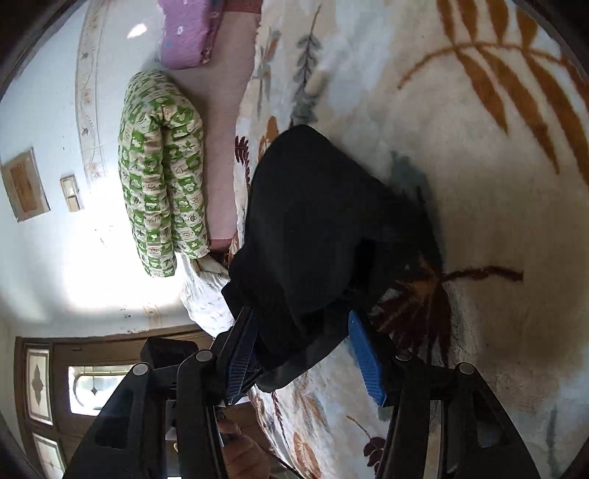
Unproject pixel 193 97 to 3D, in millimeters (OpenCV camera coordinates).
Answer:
(-225, -330, 354)

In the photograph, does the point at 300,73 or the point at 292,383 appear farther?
the point at 292,383

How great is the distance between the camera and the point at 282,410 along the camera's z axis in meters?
0.408

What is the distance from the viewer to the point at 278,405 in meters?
0.430

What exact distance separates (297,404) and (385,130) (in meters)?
0.394

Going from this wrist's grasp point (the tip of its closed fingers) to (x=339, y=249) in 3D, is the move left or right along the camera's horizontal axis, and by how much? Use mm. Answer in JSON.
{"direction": "right", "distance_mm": 19}

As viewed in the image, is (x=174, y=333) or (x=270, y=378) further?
(x=174, y=333)

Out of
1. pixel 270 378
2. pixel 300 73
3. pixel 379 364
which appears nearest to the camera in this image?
pixel 379 364

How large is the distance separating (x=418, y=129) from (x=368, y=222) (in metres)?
0.054

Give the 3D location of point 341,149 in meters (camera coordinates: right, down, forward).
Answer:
(0.029, -0.075, 0.149)

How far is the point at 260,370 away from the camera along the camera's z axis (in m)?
0.237

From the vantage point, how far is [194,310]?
0.779 metres

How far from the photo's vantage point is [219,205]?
22.67 inches

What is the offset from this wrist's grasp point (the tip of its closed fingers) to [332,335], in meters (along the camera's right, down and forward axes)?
(0.026, 0.032, 0.050)

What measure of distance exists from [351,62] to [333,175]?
0.310 feet

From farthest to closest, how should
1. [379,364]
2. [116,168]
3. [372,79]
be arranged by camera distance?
[116,168] → [372,79] → [379,364]

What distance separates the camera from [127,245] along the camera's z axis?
2.797 feet

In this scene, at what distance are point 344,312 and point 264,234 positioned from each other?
0.262ft

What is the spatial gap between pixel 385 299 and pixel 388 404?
2.97 inches

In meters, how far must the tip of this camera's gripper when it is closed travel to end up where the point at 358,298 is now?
0.039

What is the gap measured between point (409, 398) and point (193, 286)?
797 mm

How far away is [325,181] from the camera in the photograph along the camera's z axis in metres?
0.115

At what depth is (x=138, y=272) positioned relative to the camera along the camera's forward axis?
39.11 inches

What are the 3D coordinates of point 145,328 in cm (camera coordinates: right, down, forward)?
(-105.6, 51.0, 122.2)

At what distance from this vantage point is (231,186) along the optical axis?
0.549 m

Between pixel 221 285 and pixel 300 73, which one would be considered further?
pixel 221 285

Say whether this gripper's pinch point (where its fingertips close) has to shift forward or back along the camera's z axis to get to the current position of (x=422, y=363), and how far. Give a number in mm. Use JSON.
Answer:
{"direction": "back", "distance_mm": 59}
